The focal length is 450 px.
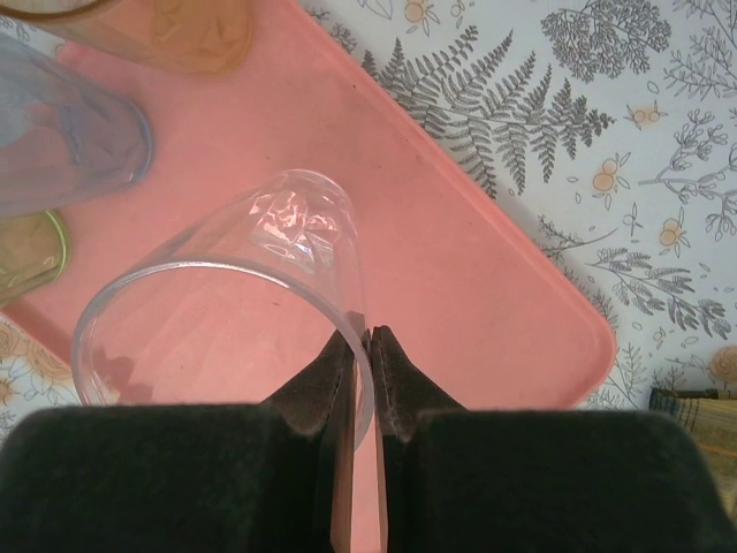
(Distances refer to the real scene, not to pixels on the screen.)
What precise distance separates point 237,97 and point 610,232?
0.817ft

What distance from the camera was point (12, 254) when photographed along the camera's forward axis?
11.41 inches

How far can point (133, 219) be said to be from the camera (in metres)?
0.287

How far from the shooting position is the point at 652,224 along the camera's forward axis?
0.950ft

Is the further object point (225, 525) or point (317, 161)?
point (317, 161)

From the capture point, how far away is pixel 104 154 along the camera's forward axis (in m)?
0.218

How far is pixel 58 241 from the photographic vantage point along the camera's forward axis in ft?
0.944

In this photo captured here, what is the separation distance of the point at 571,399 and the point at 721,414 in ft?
0.288

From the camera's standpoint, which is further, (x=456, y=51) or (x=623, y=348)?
(x=623, y=348)

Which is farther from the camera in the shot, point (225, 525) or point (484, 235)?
point (484, 235)

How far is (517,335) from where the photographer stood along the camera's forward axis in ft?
0.993

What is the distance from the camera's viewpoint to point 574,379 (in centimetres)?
30.8

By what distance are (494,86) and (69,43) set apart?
254mm

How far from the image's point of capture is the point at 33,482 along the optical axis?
0.032m

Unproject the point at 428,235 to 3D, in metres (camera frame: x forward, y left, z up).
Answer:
(0.289, -0.037, 0.025)

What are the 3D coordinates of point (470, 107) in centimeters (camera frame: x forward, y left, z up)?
(27.5, -6.1, 10.2)

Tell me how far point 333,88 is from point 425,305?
147 millimetres

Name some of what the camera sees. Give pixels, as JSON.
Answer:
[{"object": "clear glass", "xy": [278, 230]}]
